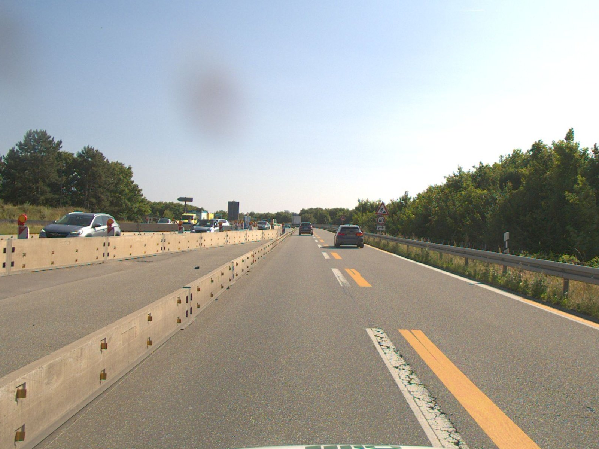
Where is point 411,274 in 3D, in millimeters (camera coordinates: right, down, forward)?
(3399, 1439, 18258)

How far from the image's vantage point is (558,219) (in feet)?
83.2

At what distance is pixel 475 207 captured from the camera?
32894 millimetres

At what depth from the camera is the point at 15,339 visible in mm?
7633

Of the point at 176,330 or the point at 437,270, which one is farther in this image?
the point at 437,270

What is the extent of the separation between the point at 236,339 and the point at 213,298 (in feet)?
12.2

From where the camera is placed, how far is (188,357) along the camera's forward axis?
262 inches

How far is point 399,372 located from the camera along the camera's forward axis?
20.1ft

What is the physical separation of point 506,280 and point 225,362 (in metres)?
10.8

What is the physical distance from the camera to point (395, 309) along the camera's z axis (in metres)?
10.8

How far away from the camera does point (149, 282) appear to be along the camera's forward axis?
14849 mm

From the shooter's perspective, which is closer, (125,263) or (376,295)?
(376,295)

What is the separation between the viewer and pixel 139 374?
599 cm

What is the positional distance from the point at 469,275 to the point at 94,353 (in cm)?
1461

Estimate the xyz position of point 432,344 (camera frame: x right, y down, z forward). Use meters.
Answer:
(1.68, 1.44, 7.59)

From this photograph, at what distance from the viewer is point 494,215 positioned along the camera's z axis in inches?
1146

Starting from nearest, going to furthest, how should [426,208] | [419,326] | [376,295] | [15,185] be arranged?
[419,326]
[376,295]
[426,208]
[15,185]

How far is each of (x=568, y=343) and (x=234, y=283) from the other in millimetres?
8722

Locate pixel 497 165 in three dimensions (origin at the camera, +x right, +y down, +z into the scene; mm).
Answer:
(12516, -3518, 37721)

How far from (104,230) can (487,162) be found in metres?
27.2

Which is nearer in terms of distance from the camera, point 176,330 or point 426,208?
point 176,330

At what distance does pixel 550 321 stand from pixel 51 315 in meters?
7.88

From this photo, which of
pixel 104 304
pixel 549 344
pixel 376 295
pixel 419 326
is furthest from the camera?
pixel 376 295
